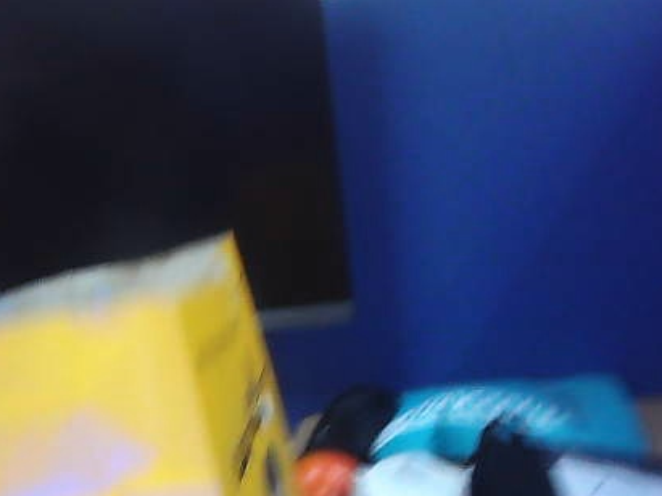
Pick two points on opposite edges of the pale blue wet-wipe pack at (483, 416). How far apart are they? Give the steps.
Real size ≈ 20.3 cm
Edges: (396, 415), (639, 419)
Size in the image = √((639 − 396)² + (419 − 415)²) = 243 px
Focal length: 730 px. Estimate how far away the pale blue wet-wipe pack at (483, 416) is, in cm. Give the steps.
Depth = focal length × real size ÷ size in the image = 730 × 20.3 ÷ 243 = 61.0 cm
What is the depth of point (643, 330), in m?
0.707
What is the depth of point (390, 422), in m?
0.671
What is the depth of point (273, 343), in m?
0.772
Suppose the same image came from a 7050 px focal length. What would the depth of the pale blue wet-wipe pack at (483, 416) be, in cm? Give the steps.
Depth = focal length × real size ÷ size in the image = 7050 × 20.3 ÷ 243 = 589.0 cm
